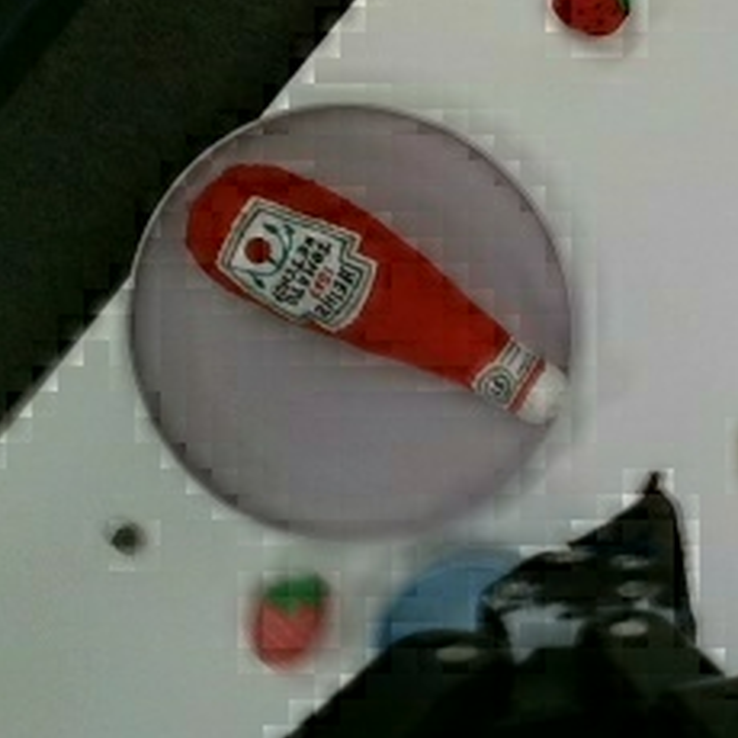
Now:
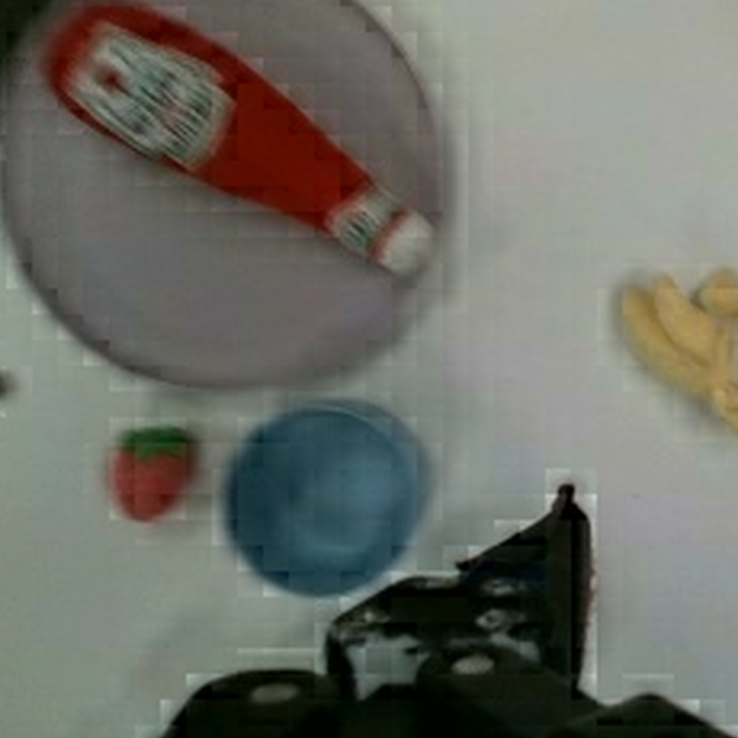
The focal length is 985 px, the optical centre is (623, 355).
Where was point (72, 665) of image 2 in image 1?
out of view
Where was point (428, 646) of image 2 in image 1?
on the gripper
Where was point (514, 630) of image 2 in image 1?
on the gripper
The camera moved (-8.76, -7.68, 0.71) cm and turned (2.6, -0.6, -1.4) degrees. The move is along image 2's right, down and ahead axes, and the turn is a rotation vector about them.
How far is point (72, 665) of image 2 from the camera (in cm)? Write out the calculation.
Same point in image 1: out of view, so can't triangulate
Estimated depth ≈ 56.6 cm
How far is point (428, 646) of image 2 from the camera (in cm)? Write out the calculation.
Same point in image 1: it moves with the camera, so can't triangulate
Estimated depth ≈ 11.0 cm
